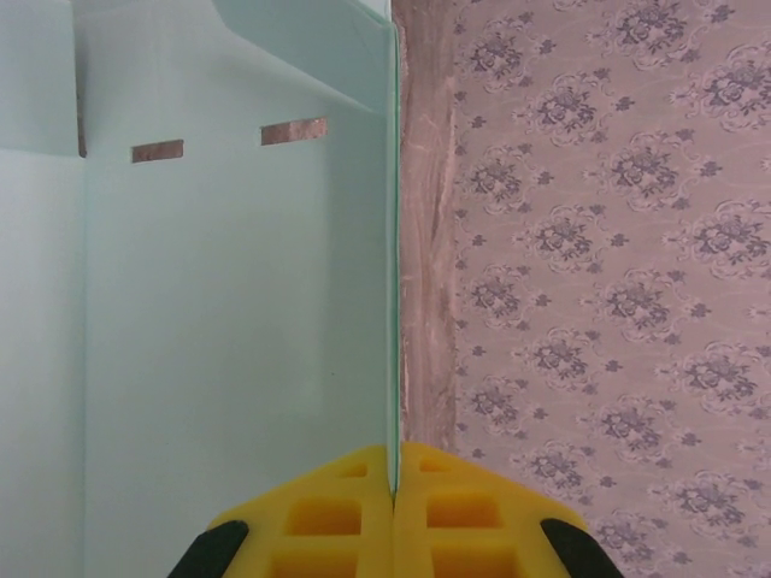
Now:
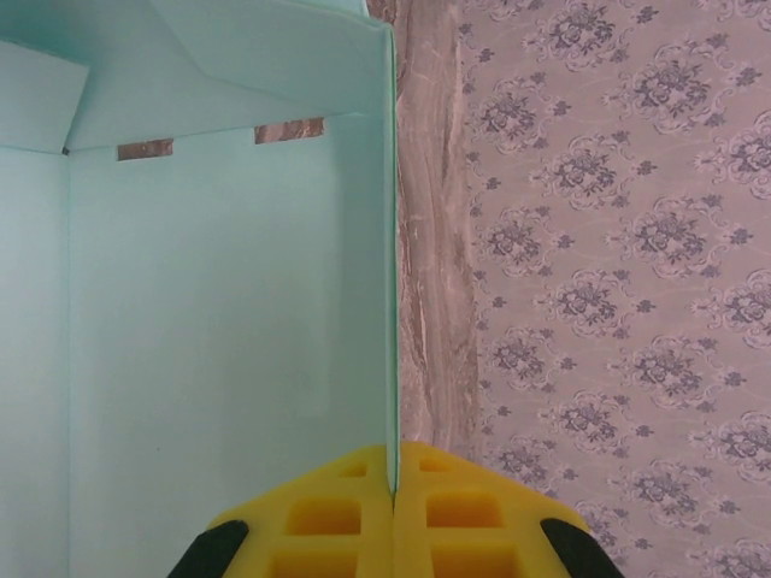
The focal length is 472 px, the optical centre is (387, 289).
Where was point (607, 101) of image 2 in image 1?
[587, 177]
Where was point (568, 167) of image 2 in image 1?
[548, 233]
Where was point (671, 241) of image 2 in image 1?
[639, 308]
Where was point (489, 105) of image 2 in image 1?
[479, 168]
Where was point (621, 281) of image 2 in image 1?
[592, 341]
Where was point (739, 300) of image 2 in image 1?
[696, 367]
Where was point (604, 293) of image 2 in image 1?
[576, 350]
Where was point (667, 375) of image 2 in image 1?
[631, 431]
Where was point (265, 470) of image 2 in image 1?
hidden
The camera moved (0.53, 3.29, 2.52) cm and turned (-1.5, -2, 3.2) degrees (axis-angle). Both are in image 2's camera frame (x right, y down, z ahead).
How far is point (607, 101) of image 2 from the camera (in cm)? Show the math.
In image 1: (587, 177)
Lens distortion: small
With the camera's turn undone = (587, 177) rotated by (1.5, 2, -3.2) degrees = (601, 150)
Parallax in y = 150 - 101 = 49 px
Pixels from centre = 150 - 289 = -139 px
Depth = (focal length × move down - pixels from centre × move ahead) / parallax = (472 × 3.29 - (-139) × 2.52) / 49 = (1552.88 - (-350.28)) / 49 = 1903.16 / 49 = 38.8 cm
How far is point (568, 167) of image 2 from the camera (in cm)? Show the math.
In image 1: (548, 233)
Lens distortion: small
With the camera's turn undone = (548, 233) rotated by (1.5, 2, -3.2) degrees = (563, 210)
Parallax in y = 210 - 167 = 43 px
Pixels from centre = 210 - 289 = -79 px
Depth = (focal length × move down - pixels from centre × move ahead) / parallax = (472 × 3.29 - (-79) × 2.52) / 43 = (1552.88 - (-199.08)) / 43 = 1751.96 / 43 = 40.7 cm
